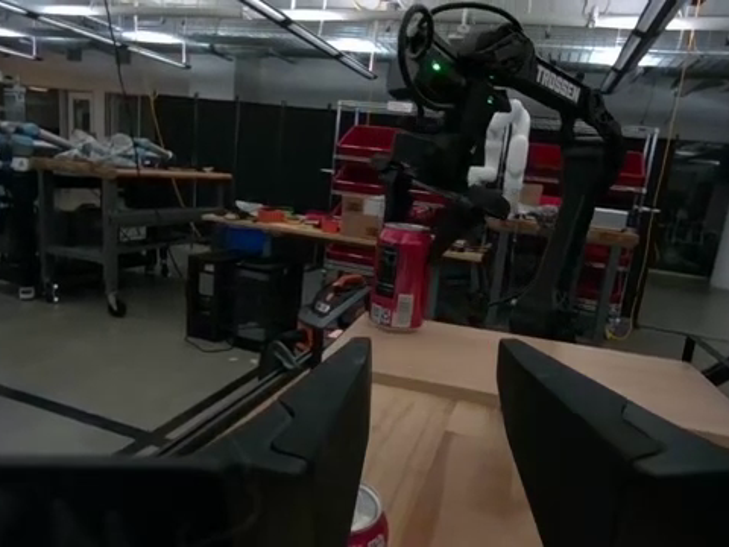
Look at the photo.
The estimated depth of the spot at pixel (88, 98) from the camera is 5.02 meters.
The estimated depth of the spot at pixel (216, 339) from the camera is 3.16 meters.
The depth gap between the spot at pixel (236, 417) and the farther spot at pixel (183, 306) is 3.17 meters.
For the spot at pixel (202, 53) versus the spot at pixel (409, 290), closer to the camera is the spot at pixel (409, 290).
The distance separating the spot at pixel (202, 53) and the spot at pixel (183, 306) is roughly 2.93 meters.
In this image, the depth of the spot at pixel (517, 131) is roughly 2.41 meters.
